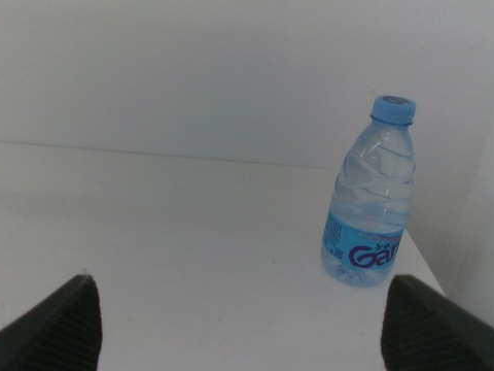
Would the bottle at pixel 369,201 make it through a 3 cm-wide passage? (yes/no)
No
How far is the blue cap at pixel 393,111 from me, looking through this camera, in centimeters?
34.1 cm
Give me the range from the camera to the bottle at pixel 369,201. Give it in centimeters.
37.2 cm
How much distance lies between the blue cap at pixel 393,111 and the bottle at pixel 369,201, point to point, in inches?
2.9 in
